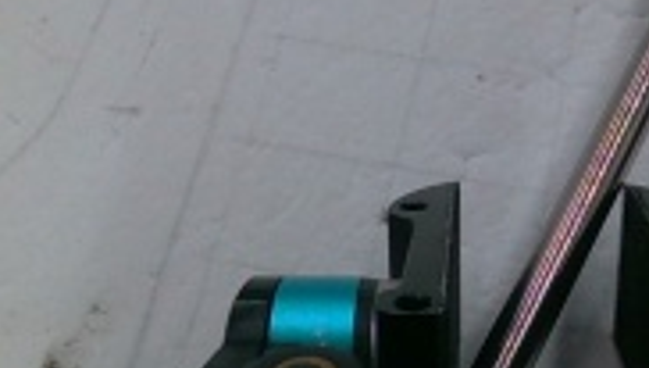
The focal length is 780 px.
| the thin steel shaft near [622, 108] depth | 0.09 m. |
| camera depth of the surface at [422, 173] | 0.12 m. |
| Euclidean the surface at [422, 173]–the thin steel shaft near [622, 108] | 0.04 m. |
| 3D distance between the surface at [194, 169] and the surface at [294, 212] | 0.02 m. |
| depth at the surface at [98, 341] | 0.12 m. |
